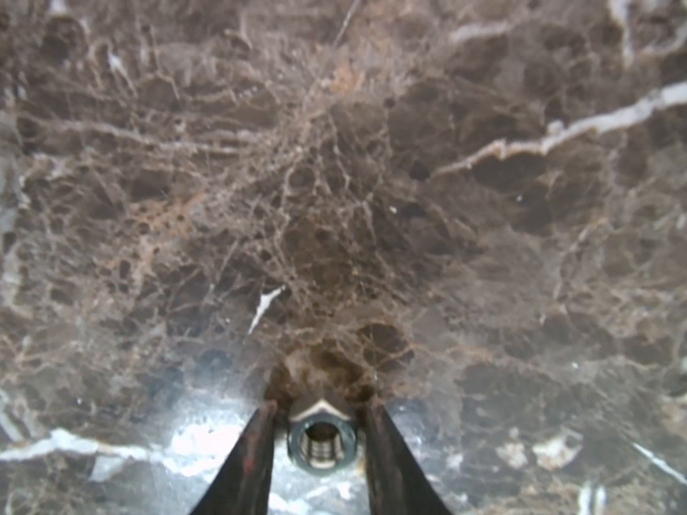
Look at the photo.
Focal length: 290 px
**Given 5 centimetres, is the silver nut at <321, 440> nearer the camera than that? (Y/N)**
N

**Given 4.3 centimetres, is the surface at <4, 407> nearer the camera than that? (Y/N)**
N

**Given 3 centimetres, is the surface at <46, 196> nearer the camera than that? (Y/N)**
N

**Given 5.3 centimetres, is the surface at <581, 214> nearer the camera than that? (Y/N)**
N

